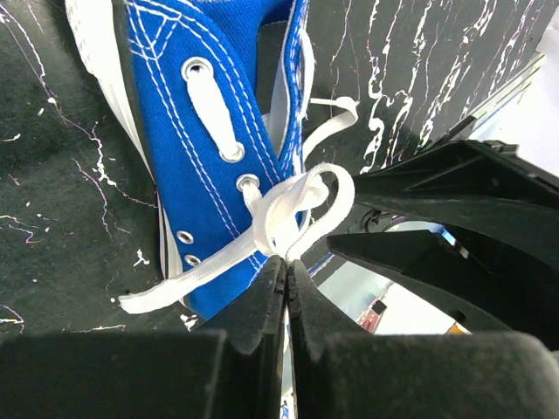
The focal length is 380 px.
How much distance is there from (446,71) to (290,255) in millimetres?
308

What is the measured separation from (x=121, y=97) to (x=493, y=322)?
0.618 ft

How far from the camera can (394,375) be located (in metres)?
0.030

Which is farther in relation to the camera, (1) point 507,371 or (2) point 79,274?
(2) point 79,274

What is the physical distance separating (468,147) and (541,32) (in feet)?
1.500

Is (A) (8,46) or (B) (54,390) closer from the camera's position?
(B) (54,390)

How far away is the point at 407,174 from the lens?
20.7 cm

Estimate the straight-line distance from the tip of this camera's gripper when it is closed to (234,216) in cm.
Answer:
3.1

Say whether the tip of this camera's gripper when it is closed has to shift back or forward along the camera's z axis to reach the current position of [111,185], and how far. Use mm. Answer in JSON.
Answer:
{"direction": "forward", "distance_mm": 26}

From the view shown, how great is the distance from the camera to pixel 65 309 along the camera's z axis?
0.202 m

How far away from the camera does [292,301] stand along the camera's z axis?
0.095 meters

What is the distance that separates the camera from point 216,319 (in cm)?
8.3

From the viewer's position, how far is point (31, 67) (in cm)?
12.6

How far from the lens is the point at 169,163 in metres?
0.141

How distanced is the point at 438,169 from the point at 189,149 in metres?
0.137

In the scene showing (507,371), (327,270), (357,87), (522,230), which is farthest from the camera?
(327,270)

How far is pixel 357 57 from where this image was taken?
0.809ft

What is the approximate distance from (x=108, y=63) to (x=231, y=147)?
4.7 cm

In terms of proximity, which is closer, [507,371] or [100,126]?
[507,371]

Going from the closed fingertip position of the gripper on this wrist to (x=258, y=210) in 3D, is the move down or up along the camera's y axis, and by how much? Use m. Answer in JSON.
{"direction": "up", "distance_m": 0.019}

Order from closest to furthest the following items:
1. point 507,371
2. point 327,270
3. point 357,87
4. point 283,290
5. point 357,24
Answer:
point 507,371 → point 283,290 → point 357,24 → point 357,87 → point 327,270

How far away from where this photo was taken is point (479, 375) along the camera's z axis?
0.030 meters

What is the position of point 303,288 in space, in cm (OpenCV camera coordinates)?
(0.7, 2.2, 10.3)

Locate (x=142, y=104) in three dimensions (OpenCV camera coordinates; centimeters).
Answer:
(-4.5, -3.4, 12.5)

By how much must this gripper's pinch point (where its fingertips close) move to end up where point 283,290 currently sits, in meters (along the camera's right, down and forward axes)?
(-0.001, 0.003, -0.044)

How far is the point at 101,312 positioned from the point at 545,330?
0.235 m

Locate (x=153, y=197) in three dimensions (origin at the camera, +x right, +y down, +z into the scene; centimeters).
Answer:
(-6.5, -0.6, 19.8)
